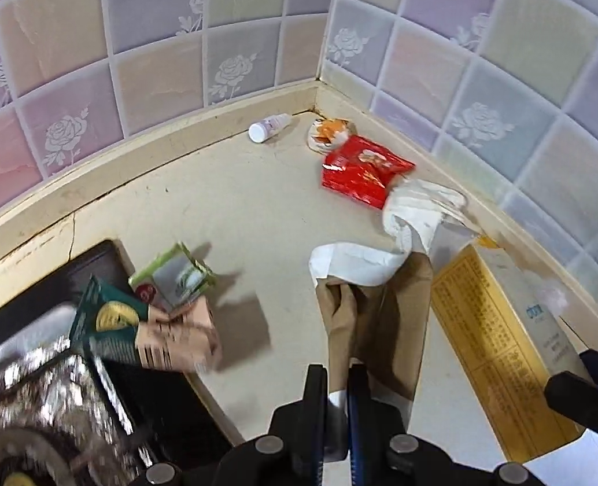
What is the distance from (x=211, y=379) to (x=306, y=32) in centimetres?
40.0

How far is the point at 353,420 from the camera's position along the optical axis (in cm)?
8.4

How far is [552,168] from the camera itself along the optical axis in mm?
273

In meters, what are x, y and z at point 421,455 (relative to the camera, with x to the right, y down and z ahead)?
(0.026, 0.046, 0.065)

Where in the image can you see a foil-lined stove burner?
[25, 470]

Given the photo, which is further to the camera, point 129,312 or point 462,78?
point 462,78

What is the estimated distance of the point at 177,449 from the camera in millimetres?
209

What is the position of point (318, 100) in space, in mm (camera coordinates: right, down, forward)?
(23, -195, 464)

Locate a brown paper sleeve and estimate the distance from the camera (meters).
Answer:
[380,320], 0.126 meters

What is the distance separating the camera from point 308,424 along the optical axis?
0.271 feet

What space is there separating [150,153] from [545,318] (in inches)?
15.28

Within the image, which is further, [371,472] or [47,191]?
[47,191]

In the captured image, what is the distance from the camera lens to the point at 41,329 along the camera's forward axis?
242 millimetres

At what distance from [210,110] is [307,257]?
0.215 metres

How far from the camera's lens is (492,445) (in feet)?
0.764

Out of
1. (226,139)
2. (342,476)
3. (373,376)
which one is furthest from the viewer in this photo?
(226,139)

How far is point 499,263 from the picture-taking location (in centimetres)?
17.0

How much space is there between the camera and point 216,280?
0.993ft

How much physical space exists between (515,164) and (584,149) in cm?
7.8
